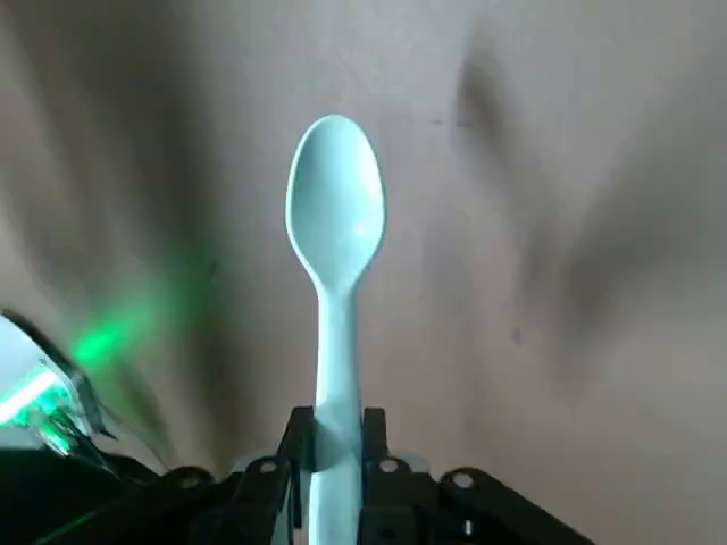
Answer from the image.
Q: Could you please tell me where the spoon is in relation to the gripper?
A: The spoon is held upright between the black gripper's jaws.
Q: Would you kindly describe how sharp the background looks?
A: Blurry and out of focus.
Q: Which is the closer of the two, pixel (x=653, y=399) or pixel (x=334, y=124)?
A: Should be pixel (x=334, y=124).
Q: What's the as-the-crow-flies distance from the pale spoon at pixel (x=335, y=217) to pixel (x=492, y=39)? Round it.
A: The distance is about 8 centimeters.
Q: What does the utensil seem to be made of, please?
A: Smooth, pale plastic.
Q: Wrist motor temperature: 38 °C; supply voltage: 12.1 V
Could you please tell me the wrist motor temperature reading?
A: The wrist motor temperature is 38 °C.
Q: How far away from the viewer does the pale spoon at pixel (x=335, y=217) sit? Round it.
A: Roughly 15 centimeters.
Q: What's the distance from my viewpoint to pixel (x=249, y=290)? Round it.
A: Looks like 28 centimeters.
